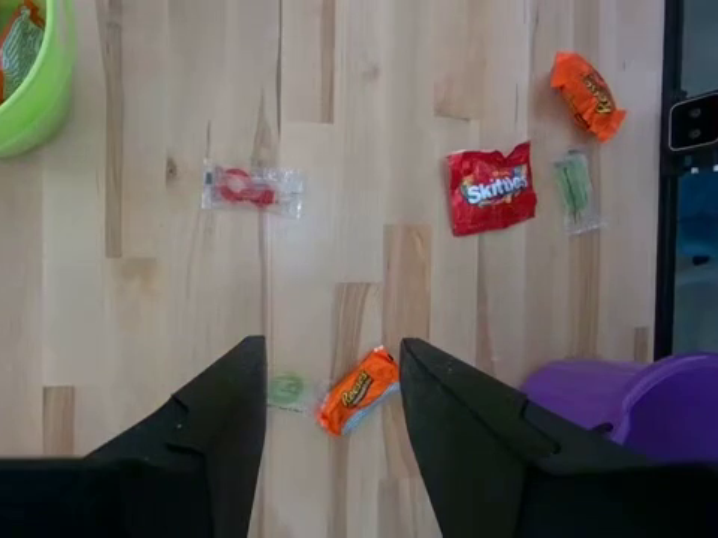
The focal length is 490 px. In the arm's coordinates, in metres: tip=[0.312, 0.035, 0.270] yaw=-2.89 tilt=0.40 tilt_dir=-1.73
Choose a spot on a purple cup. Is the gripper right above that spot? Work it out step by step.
Purple cup: at (681, 404)
Spot straight below the gripper: (247, 304)
Offset right in the picture ~ 0.323 m
Offset up in the picture ~ -0.077 m
Picture right, in the arm's axes = (cos(yaw), sin(yaw)) = (cos(-2.89), sin(-2.89)) = (-0.969, -0.249)
Picture up, in the arm's axes = (-sin(yaw), cos(yaw)) = (0.249, -0.969)
Move = offset right * picture right + offset up * picture up = 0.323 * (-0.969, -0.249) + (-0.077) * (0.249, -0.969) = (-0.332, -0.006) m
New position = tip + move = (0.312, 0.035) + (-0.332, -0.006) = (-0.020, 0.029) m
Length of the move = sqrt((-0.332)**2 + (-0.006)**2) = 0.332 m
Lined up (within 0.02 m)? 0.332 >= 0.02, so no
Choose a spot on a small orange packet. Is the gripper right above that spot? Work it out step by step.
Small orange packet: at (578, 81)
Spot straight below the gripper: (247, 304)
Offset right in the picture ~ 0.279 m
Offset up in the picture ~ 0.187 m
Picture right, in the arm's axes = (cos(yaw), sin(yaw)) = (cos(-2.89), sin(-2.89)) = (-0.969, -0.249)
Picture up, in the arm's axes = (-sin(yaw), cos(yaw)) = (0.249, -0.969)
Move = offset right * picture right + offset up * picture up = 0.279 * (-0.969, -0.249) + 0.187 * (0.249, -0.969) = (-0.224, -0.251) m
New position = tip + move = (0.312, 0.035) + (-0.224, -0.251) = (0.088, -0.216) m
Length of the move = sqrt((-0.224)**2 + (-0.251)**2) = 0.336 m
Lined up (within 0.02 m)? 0.336 >= 0.02, so no
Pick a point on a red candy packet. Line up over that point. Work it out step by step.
Red candy packet: at (488, 178)
Spot straight below the gripper: (247, 304)
Offset right in the picture ~ 0.199 m
Offset up in the picture ~ 0.103 m
Picture right, in the arm's axes = (cos(yaw), sin(yaw)) = (cos(-2.89), sin(-2.89)) = (-0.969, -0.249)
Picture up, in the arm's axes = (-sin(yaw), cos(yaw)) = (0.249, -0.969)
Move = offset right * picture right + offset up * picture up = 0.199 * (-0.969, -0.249) + 0.103 * (0.249, -0.969) = (-0.167, -0.149) m
New position = tip + move = (0.312, 0.035) + (-0.167, -0.149) = (0.145, -0.114) m
Length of the move = sqrt((-0.167)**2 + (-0.149)**2) = 0.224 m
Lined up before the move (within 0.02 m)? 0.224 >= 0.02, so no
